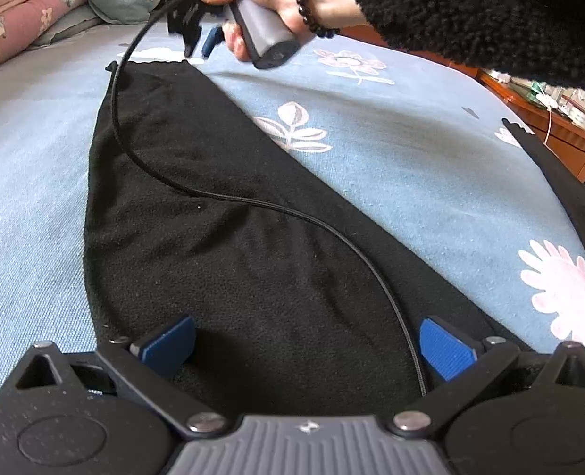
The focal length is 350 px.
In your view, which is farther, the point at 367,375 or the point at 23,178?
the point at 23,178

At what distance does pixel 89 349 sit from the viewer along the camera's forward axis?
123mm

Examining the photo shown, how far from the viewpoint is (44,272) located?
0.144m

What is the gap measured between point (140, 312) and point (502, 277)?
0.224 metres

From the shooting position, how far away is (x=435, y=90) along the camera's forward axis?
564mm

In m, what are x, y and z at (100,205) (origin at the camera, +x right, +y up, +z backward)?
(-0.114, 0.019, -0.185)

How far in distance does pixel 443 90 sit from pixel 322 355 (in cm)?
61.8

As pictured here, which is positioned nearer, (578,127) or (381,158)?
(381,158)

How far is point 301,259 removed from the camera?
7.30 inches

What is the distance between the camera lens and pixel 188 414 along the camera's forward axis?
0.062m

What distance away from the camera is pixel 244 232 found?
19.4 centimetres

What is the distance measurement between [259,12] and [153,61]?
26.5cm

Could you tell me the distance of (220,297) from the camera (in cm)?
15.9

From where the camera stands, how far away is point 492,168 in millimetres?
352

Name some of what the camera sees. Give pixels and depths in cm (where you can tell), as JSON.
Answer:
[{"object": "bed", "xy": [407, 154], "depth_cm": 32.1}, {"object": "black garment", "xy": [228, 238], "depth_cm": 18.9}, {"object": "cable", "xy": [265, 205]}]

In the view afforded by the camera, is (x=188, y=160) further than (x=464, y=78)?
No

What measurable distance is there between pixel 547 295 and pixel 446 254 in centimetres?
9.2

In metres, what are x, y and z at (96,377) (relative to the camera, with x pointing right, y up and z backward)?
(-0.055, -0.039, -0.081)
